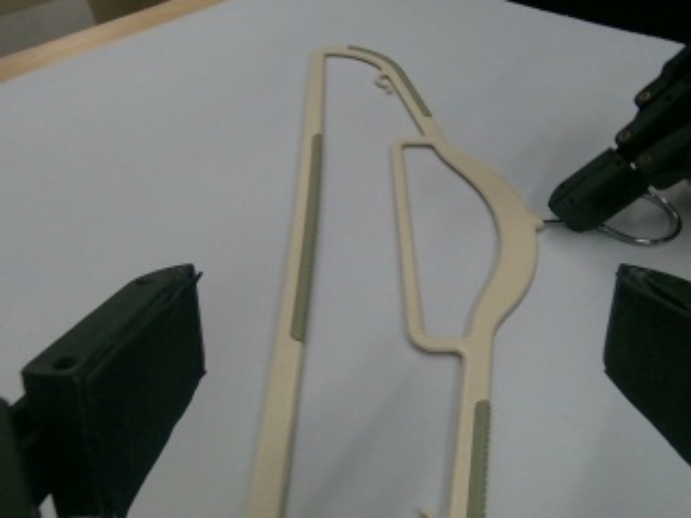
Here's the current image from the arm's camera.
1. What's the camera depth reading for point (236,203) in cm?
25.7cm
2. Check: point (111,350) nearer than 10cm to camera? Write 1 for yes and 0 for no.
1
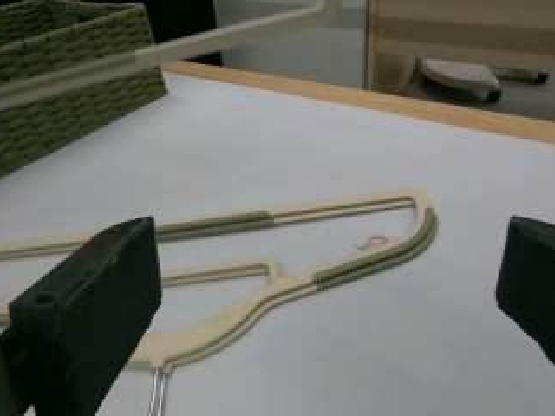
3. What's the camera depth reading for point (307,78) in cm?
169.0cm
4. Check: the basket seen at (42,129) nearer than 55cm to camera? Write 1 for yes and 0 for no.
1
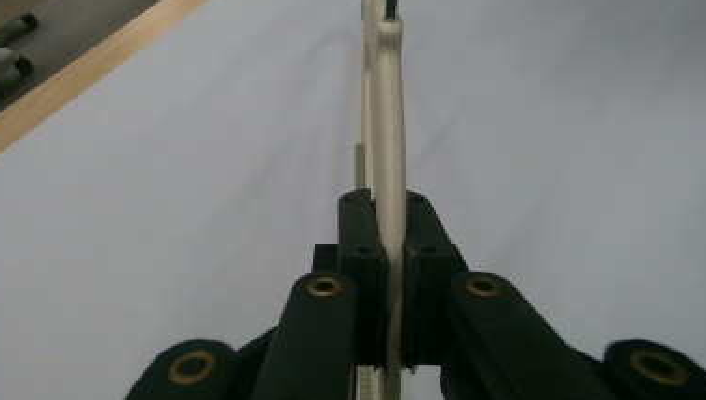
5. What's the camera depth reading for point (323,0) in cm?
34.7cm
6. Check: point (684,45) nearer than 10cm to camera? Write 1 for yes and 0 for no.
0
